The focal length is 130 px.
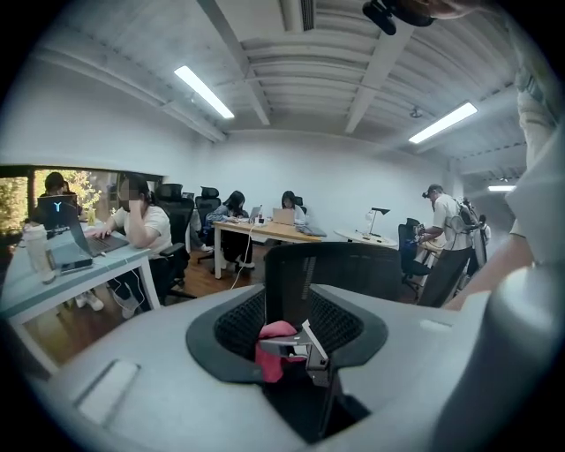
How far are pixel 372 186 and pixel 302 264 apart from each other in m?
2.747

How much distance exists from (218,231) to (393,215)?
123.99 inches

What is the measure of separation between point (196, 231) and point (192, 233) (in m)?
0.069

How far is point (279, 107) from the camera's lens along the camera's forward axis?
2.129m

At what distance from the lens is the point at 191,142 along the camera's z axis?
250.9cm

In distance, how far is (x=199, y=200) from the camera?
1.629m

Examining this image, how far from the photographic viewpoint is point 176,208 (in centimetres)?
99.4

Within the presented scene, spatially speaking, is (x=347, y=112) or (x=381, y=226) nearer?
(x=347, y=112)

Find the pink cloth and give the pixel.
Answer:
[272,368]

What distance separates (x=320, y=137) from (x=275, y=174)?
3.893 ft

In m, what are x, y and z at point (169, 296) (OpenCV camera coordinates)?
(-1.207, 0.780, 1.025)

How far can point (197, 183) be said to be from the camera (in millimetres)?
2867

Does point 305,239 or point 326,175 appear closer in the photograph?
point 305,239

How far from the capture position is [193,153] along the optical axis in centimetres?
270.3

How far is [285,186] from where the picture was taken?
2595 mm

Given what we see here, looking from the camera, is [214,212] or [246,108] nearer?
[214,212]

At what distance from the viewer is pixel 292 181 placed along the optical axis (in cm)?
256.0

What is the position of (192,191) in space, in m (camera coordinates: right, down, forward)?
(-2.287, -0.768, 2.905)
